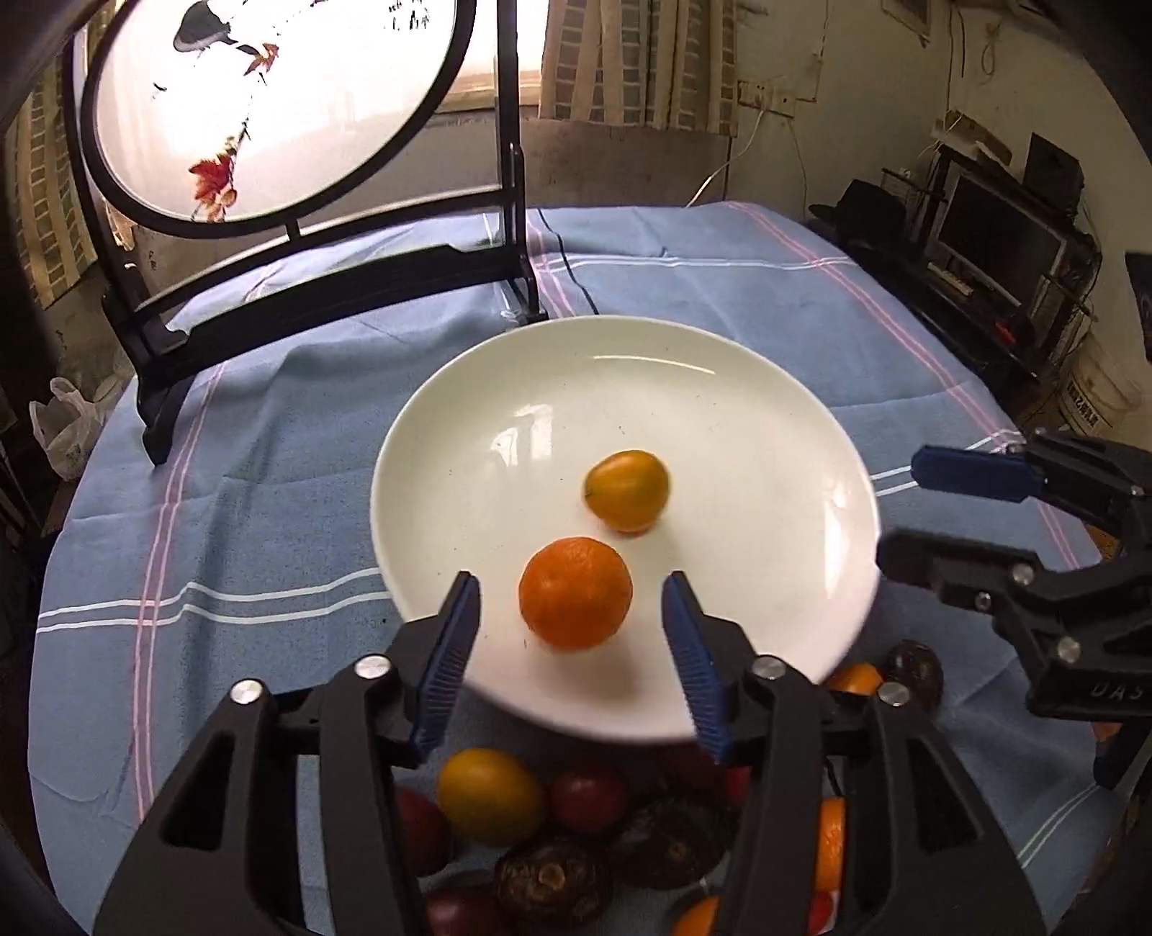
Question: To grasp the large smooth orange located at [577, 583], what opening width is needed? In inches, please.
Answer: Around 1.7 inches.

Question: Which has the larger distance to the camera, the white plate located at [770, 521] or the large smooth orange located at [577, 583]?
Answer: The white plate.

